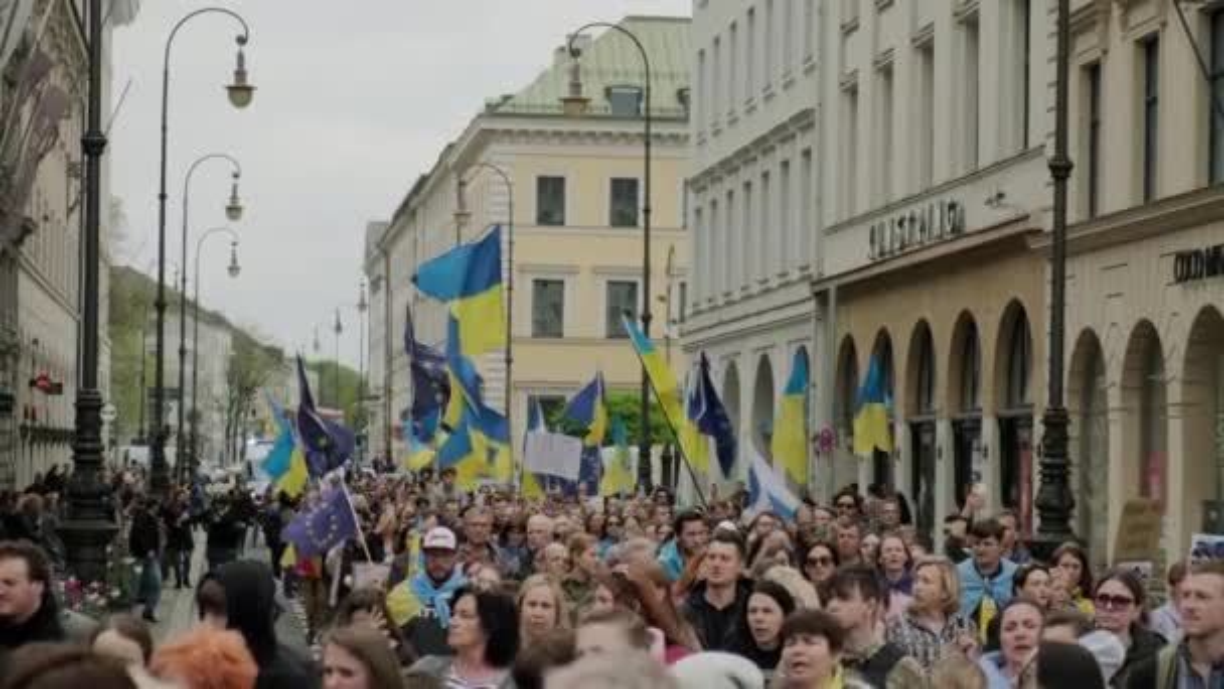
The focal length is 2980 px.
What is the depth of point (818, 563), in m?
16.844
